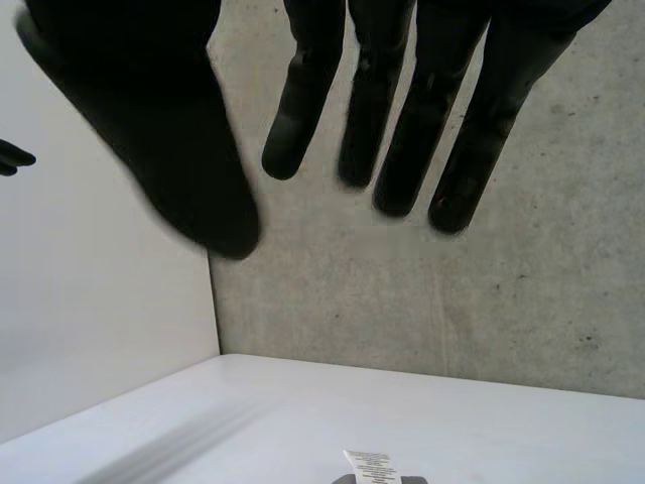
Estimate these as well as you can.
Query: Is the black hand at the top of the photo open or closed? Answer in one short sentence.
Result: The hand is open, with its fingers extended.
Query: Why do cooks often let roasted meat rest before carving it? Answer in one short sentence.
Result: Resting helps the meat keep more of its juices when it is cut.
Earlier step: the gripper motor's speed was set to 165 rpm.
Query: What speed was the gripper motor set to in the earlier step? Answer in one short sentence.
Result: The gripper motor was set to 165 rpm.
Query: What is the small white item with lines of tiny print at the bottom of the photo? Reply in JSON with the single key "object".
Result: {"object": "label"}
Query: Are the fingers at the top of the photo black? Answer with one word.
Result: Yes
Query: I'm checking: pixel (156, 434) further than 0.4 m from the camera? (Y/N)
Result: Y
